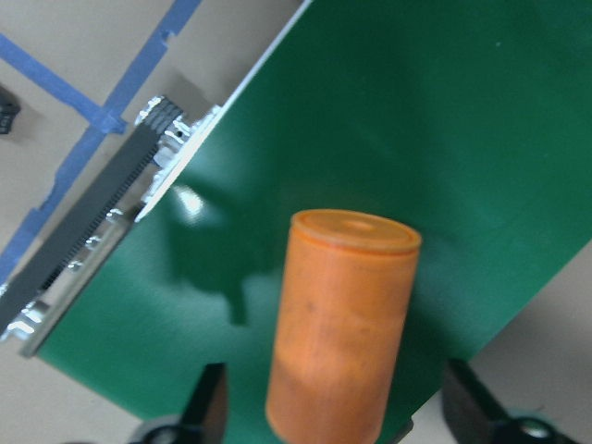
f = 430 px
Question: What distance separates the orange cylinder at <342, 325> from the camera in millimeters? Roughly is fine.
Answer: 144

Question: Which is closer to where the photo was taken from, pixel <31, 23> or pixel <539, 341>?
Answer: pixel <31, 23>

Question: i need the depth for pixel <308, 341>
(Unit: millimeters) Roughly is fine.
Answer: 149

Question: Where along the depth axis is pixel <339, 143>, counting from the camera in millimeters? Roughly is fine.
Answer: 162

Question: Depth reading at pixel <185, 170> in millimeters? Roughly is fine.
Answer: 162

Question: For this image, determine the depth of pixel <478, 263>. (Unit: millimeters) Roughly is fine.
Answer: 177

